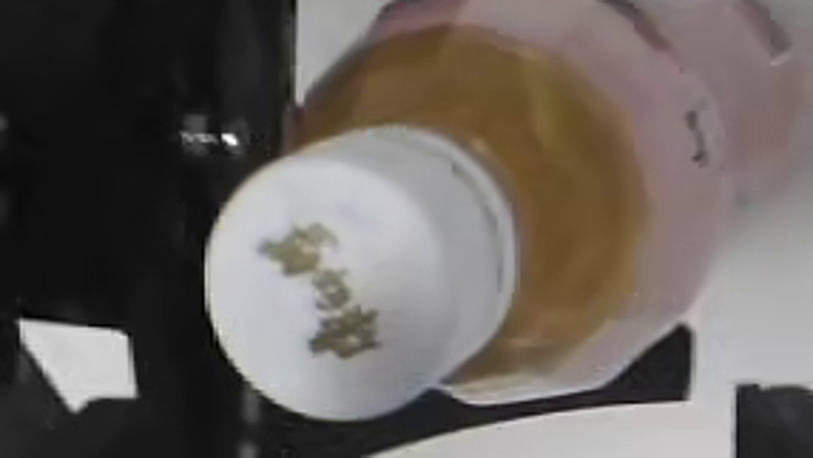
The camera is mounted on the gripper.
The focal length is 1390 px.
Question: Quick one: tapping the cap at [362, 274] to move it nearer the bottle at [595, 177]. left or right side, as seen in the image? Answer in JSON.
Answer: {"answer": "left"}

Question: If the bottle at [595, 177] and the cap at [362, 274] swapped places, which one would move rightward in the picture, the cap at [362, 274] or the bottle at [595, 177]? Answer in JSON.
Answer: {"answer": "the cap"}

